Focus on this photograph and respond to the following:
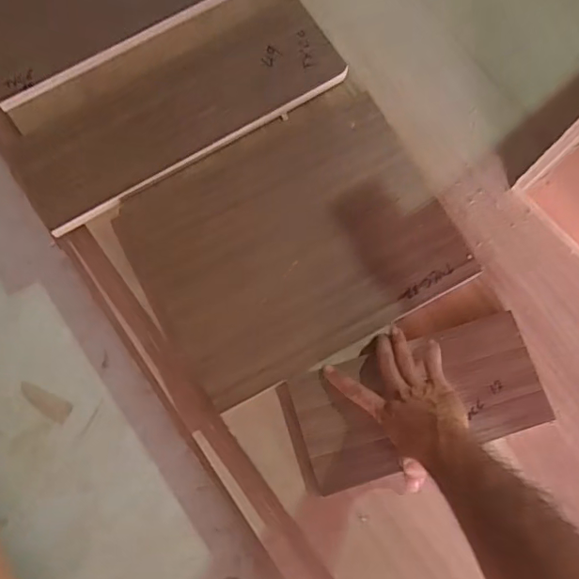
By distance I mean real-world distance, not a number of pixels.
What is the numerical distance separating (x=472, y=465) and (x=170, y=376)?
0.397m

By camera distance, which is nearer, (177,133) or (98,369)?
(177,133)

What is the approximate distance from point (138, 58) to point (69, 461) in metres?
0.597

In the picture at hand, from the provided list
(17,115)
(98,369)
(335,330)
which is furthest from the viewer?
(98,369)

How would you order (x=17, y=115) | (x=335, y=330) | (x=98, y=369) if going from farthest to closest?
(x=98, y=369), (x=17, y=115), (x=335, y=330)

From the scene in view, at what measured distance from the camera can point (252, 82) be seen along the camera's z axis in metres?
0.744

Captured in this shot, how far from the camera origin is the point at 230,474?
0.681 m

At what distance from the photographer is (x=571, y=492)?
2.105ft

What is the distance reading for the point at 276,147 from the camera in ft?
2.353

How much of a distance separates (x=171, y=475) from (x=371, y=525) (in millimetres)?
305

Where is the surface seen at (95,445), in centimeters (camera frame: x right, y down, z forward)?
(-28.9, 23.2, 78.6)

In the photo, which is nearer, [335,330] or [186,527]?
[335,330]

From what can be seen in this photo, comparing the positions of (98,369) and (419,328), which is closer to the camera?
(419,328)

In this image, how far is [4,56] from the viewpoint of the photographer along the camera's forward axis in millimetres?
773

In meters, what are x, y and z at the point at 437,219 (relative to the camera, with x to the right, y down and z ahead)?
(0.197, -0.093, 0.702)

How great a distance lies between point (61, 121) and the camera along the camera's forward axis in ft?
2.377

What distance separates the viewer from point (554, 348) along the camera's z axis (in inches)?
27.20

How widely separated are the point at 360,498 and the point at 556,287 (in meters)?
0.384

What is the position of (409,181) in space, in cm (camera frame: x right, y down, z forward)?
(16.2, -14.6, 71.4)

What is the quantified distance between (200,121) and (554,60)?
1.735ft

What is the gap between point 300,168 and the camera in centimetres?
70.4

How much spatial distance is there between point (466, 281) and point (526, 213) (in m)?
0.142

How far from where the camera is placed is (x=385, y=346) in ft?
2.099
